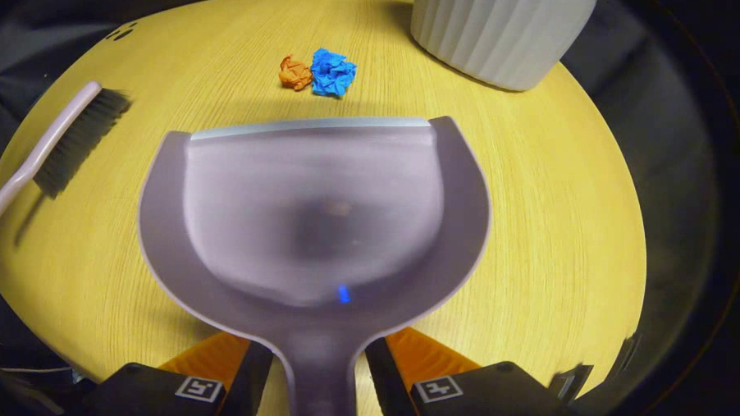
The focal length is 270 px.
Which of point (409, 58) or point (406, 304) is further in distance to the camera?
point (409, 58)

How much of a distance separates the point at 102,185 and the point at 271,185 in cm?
17.6

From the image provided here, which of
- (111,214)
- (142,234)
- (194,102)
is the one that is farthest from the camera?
(194,102)

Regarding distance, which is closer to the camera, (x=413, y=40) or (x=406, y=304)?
(x=406, y=304)

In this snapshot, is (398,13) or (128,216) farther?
(398,13)

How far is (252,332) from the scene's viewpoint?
0.103 meters

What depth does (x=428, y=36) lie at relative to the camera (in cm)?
23.6

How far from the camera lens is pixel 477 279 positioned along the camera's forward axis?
0.170 metres

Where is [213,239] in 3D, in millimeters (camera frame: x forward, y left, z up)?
(141, 96, -23)

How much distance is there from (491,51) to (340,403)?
333mm

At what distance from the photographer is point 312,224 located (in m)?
0.157

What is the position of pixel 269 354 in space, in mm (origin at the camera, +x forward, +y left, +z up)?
(104, 46, -83)

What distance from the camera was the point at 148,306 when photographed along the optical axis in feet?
0.398

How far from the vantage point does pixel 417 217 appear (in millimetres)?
166

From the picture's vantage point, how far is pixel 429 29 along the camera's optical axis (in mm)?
228

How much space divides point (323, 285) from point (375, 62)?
9.81 inches

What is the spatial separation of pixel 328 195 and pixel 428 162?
7.4cm

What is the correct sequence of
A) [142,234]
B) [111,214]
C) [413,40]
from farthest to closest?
1. [413,40]
2. [111,214]
3. [142,234]

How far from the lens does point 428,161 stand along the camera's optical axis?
17.7 centimetres

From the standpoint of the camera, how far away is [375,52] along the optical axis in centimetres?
25.1

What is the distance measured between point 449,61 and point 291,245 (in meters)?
0.273

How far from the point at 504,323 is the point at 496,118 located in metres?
0.213

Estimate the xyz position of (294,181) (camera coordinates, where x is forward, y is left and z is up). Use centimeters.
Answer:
(16.2, 4.8, 1.9)
